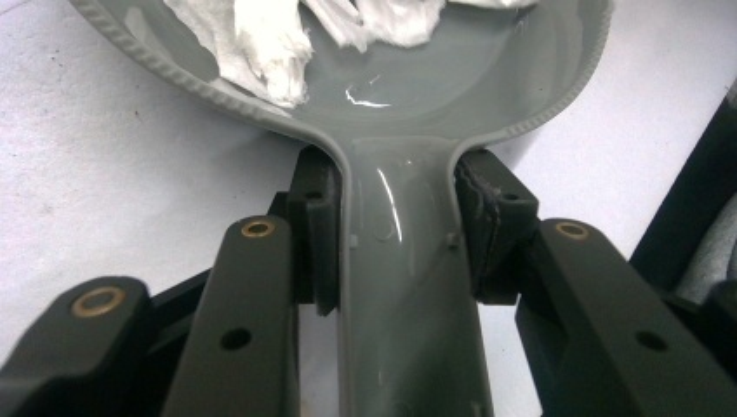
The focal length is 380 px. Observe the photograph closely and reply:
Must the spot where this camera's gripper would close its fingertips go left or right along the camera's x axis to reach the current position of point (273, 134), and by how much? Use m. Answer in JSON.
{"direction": "left", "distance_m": 0.033}

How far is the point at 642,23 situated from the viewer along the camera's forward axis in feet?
0.581

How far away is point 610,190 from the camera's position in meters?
0.151

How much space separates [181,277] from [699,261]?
28.3 centimetres

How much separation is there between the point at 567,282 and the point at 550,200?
0.285ft

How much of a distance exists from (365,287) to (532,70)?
9.6cm

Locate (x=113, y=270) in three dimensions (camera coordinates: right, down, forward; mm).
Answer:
(-66, 16, 97)

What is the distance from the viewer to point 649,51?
0.573ft

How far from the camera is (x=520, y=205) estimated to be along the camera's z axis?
0.077 meters

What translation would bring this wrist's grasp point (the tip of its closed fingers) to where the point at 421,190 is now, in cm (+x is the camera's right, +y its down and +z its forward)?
(0.8, 0.0, -1.3)

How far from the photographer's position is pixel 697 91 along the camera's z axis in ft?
0.587

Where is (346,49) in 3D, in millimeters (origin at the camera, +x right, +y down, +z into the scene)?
(-7, -51, 120)

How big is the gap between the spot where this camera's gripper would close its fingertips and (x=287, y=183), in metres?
0.030

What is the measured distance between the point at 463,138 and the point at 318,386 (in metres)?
0.081

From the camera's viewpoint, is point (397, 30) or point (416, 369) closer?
point (416, 369)

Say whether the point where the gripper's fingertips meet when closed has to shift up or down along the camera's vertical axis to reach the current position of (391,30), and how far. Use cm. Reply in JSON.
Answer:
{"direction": "up", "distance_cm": 5.5}

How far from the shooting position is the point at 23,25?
102 mm

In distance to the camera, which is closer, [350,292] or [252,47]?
[350,292]

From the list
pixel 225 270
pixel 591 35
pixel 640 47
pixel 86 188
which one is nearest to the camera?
pixel 225 270

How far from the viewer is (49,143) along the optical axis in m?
0.099

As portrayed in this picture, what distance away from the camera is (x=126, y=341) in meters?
0.052

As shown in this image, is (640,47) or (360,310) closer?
(360,310)

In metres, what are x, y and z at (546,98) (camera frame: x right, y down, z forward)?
(0.053, -0.033, 0.112)

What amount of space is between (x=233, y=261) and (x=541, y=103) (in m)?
0.097

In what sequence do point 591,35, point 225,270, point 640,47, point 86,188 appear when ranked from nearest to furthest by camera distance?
point 225,270
point 86,188
point 591,35
point 640,47

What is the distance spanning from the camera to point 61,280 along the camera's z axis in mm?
94
